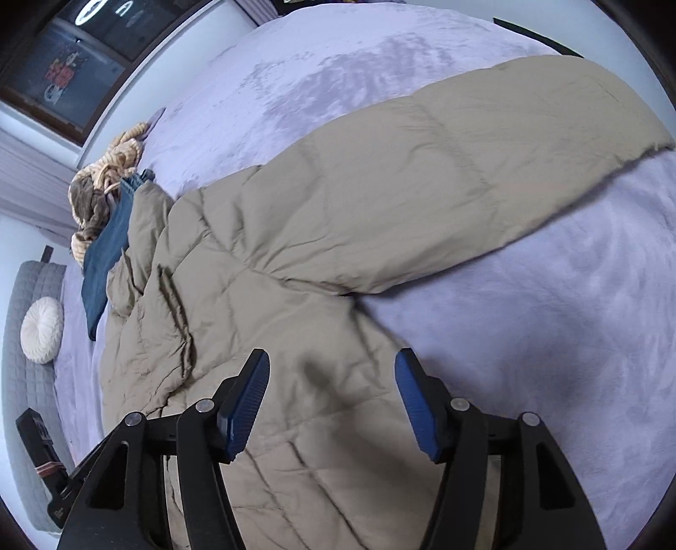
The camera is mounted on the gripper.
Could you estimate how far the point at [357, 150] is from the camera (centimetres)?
The point at [357, 150] sits about 18.1 centimetres away.
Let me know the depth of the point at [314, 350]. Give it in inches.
It's roughly 5.9 inches from the lens.
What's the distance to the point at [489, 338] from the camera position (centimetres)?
Roughly 12.9 centimetres from the viewpoint.
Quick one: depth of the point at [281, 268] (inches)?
7.1 inches.
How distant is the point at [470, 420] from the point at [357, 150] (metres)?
It's about 0.189 metres.
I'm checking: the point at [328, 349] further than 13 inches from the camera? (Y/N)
N.
